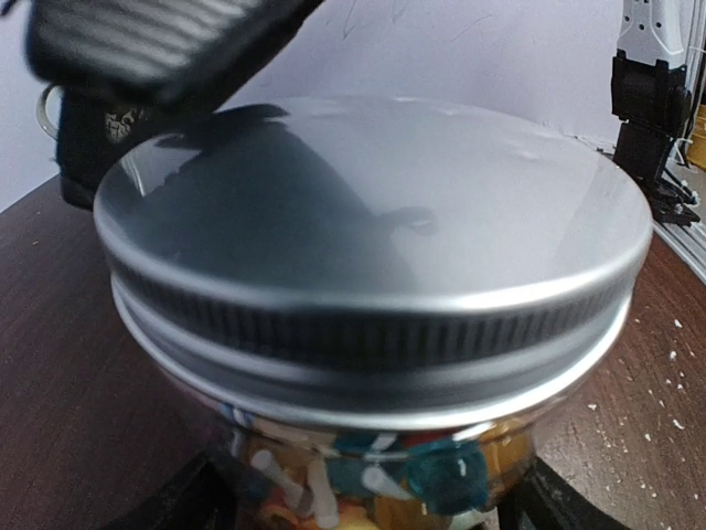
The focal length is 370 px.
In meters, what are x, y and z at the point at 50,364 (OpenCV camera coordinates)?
(-0.155, 0.044, 0.136)

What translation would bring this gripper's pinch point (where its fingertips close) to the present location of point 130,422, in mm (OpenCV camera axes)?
(-92, 4, 26)

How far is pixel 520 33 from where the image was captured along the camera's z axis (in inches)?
17.73

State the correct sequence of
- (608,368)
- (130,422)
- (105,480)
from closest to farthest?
1. (105,480)
2. (130,422)
3. (608,368)

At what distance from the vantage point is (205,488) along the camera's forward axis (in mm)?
72

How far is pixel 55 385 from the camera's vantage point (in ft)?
0.416

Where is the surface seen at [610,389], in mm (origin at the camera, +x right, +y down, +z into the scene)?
(109, 49, 133)

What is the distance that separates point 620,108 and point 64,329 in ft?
1.666

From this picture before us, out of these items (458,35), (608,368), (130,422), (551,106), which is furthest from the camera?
(551,106)

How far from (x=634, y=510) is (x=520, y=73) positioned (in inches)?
22.98

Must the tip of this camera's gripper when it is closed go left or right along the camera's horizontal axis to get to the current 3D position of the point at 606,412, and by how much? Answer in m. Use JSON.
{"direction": "right", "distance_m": 0.099}

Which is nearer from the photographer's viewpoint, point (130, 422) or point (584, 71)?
point (130, 422)

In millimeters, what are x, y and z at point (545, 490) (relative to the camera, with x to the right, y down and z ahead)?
(40, 47, 65)

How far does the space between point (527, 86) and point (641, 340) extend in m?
0.492

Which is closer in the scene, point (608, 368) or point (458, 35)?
point (608, 368)

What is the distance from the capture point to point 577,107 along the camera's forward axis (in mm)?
508

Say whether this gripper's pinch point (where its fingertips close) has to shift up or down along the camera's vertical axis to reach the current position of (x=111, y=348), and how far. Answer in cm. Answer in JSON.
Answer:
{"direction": "up", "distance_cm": 1.8}

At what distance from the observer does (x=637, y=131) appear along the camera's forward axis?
302mm

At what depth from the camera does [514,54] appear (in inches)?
18.53

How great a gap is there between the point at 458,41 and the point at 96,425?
59.6 centimetres

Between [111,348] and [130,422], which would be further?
[111,348]

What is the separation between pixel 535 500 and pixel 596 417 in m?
0.080

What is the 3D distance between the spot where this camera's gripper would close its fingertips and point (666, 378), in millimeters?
152

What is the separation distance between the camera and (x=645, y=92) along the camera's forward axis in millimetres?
265

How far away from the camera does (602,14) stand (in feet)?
1.351

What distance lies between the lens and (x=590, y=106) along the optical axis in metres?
0.503
